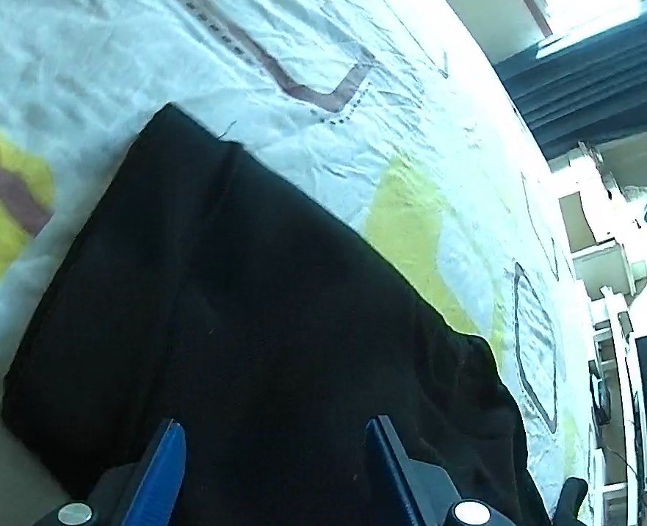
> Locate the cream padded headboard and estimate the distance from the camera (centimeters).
This photo doesn't show any cream padded headboard.
